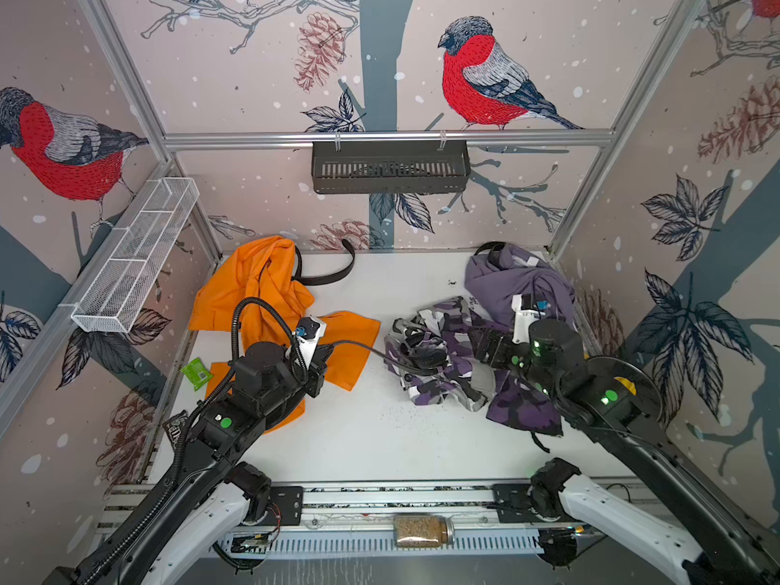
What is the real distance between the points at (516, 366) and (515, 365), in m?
0.003
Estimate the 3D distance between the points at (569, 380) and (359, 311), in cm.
64.2
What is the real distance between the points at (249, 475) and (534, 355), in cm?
55.3
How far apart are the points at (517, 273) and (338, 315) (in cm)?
53.8
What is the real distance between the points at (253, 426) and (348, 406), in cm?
40.3
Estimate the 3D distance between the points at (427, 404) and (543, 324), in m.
0.339
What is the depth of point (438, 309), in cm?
98.8
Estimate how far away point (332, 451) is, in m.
0.850
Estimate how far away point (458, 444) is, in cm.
82.7
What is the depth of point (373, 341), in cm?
99.7
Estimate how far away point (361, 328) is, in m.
1.049
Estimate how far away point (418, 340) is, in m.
0.830
